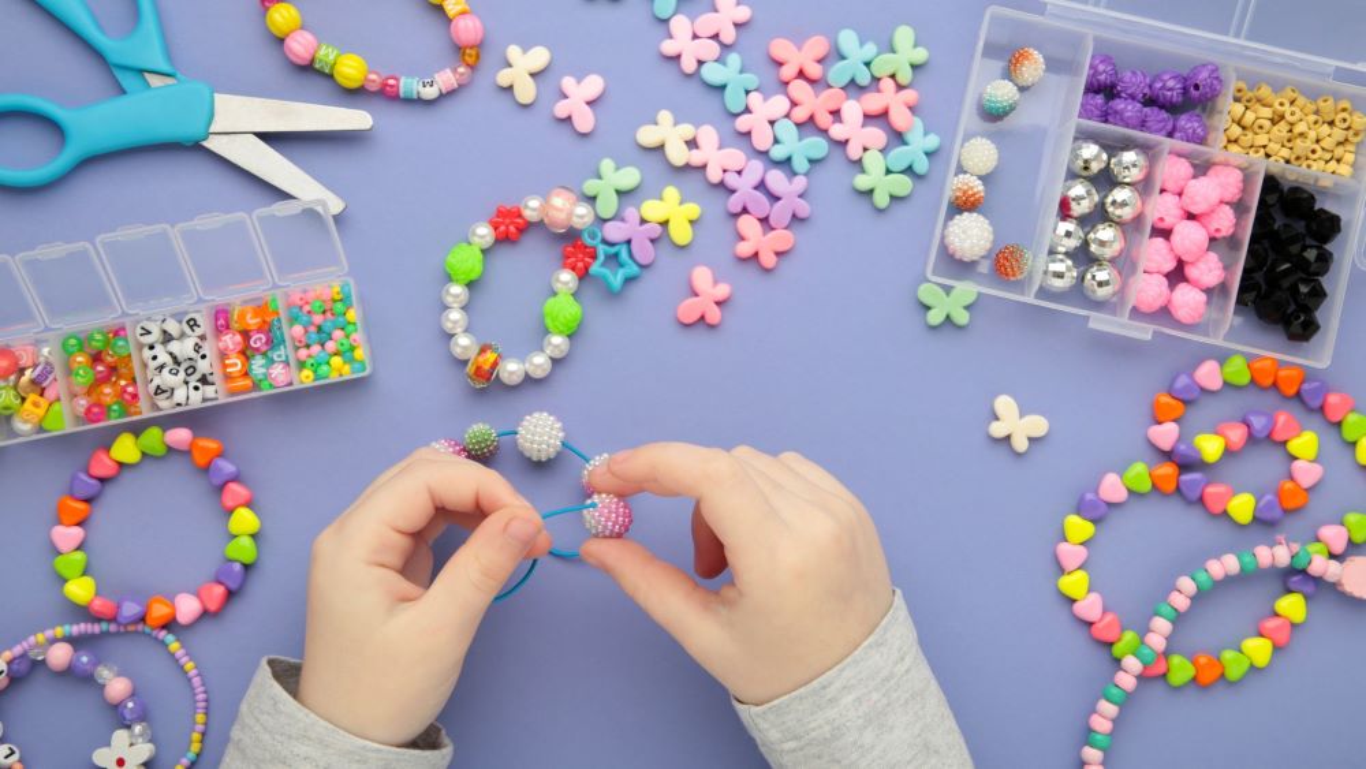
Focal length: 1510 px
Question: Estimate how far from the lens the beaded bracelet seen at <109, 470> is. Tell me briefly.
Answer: The z-distance from the camera to the beaded bracelet seen at <109, 470> is 17.6 inches.

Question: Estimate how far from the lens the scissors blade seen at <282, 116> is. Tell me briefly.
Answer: The z-distance from the camera to the scissors blade seen at <282, 116> is 17.6 inches.

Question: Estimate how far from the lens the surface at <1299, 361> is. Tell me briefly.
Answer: The z-distance from the camera to the surface at <1299, 361> is 18.2 inches.

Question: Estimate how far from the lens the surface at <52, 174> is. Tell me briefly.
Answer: The z-distance from the camera to the surface at <52, 174> is 17.5 inches.

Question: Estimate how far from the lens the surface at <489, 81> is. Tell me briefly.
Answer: The z-distance from the camera to the surface at <489, 81> is 18.2 inches.

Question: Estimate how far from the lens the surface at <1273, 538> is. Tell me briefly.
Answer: The z-distance from the camera to the surface at <1273, 538> is 18.4 inches.

